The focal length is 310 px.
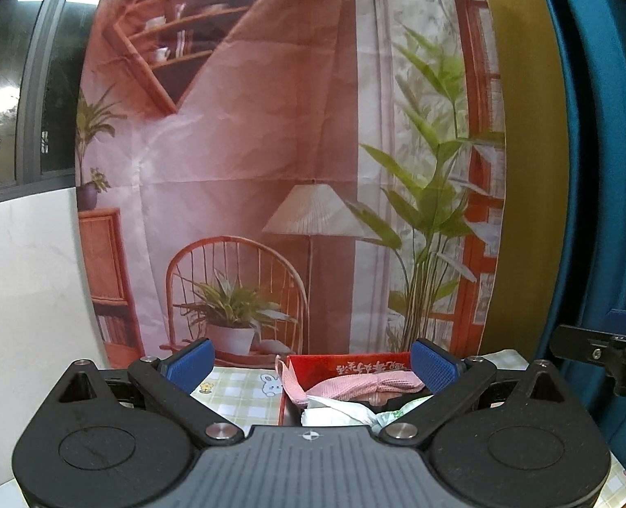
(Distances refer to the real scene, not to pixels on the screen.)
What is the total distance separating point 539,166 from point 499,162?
157 millimetres

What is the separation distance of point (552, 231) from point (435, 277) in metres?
0.416

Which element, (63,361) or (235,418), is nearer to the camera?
(235,418)

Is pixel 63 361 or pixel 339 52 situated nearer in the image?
pixel 339 52

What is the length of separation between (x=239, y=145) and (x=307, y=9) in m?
0.414

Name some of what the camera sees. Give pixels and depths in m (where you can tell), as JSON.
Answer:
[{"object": "checked tablecloth", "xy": [235, 391], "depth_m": 0.631}, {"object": "white wall", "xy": [31, 299]}, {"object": "red box", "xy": [350, 359], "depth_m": 0.559}, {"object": "printed backdrop", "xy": [275, 176], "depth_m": 0.714}, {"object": "pink cloth", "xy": [358, 386], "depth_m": 0.455}, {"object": "knotted white plastic bag", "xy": [338, 415], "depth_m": 0.374}]

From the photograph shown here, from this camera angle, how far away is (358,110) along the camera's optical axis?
0.661 meters

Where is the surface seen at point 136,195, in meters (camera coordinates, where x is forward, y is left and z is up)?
(0.748, 0.496, 0.171)

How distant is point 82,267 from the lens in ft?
2.958

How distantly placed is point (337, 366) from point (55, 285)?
101.0 centimetres

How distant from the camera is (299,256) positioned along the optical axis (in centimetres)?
75.8

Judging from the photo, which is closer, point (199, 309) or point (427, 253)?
point (427, 253)

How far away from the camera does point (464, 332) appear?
30.23 inches

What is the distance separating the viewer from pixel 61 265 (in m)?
0.825

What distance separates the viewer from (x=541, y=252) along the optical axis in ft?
2.344

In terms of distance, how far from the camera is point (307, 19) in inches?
23.75

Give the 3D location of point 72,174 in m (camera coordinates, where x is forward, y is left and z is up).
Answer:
(0.924, 0.976, 0.339)

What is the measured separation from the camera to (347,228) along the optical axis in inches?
28.83
